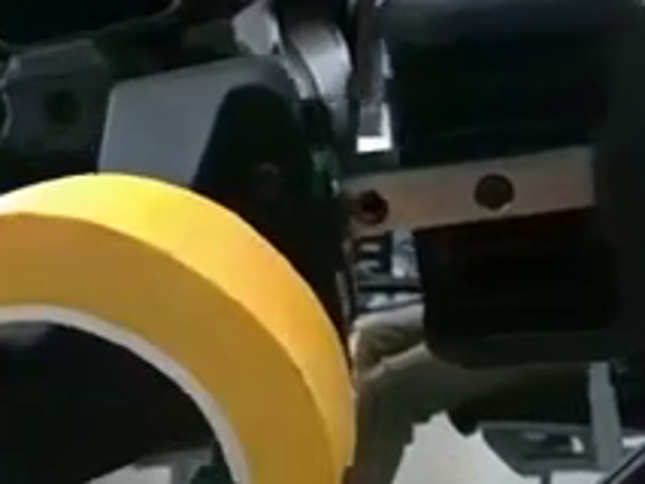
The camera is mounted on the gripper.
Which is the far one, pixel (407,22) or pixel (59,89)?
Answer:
Pixel (59,89), it's more distant.
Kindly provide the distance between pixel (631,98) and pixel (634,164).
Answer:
That's roughly 0.010 m.
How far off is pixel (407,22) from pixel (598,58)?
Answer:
roughly 0.029 m
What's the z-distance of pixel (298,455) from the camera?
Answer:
0.093 m from the camera.
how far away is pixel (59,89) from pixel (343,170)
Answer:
Close to 0.059 m.
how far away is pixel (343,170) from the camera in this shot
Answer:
That's 0.169 m.
